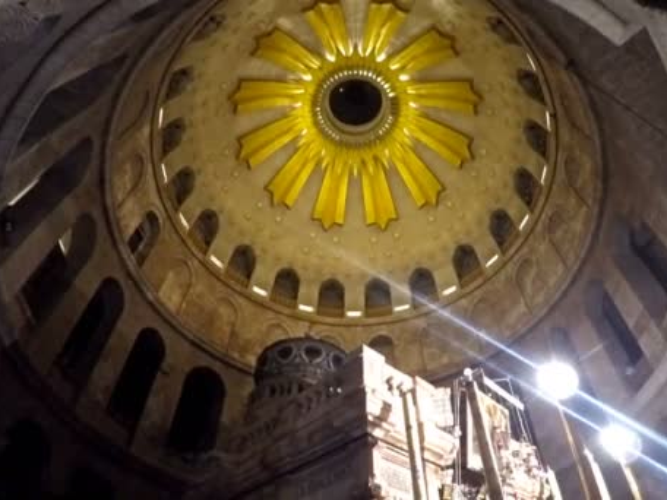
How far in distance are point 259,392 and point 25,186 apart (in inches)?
255

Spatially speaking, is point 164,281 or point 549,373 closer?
point 549,373

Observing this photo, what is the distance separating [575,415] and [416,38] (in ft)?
39.2

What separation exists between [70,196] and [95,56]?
11.3 feet

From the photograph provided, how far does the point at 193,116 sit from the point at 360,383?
12014 millimetres

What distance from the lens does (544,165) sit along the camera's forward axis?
16267mm

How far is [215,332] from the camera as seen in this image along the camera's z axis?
1743 centimetres

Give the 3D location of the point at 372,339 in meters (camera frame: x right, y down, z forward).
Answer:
(1.29, 2.97, 19.02)

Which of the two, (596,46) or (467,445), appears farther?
(596,46)

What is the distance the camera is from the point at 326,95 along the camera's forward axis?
1996cm

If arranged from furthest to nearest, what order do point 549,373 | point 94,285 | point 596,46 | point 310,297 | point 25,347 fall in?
point 310,297
point 94,285
point 25,347
point 596,46
point 549,373

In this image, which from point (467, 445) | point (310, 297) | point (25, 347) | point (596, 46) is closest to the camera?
point (467, 445)

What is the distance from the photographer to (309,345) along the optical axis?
14.6m

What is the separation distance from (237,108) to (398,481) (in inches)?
563

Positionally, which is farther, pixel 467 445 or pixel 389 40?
pixel 389 40

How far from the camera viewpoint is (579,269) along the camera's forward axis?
14.5m

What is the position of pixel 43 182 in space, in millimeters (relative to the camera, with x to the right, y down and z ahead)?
(-5985, -1406, 12328)

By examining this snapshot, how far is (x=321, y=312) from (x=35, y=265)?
32.0 feet

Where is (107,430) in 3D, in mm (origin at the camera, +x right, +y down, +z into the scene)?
(-4921, 3948, 12943)

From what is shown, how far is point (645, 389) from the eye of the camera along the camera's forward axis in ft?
38.1

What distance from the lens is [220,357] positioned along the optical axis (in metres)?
16.8

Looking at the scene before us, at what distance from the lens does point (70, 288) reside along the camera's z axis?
12775 mm

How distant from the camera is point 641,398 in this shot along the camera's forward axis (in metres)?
11.8
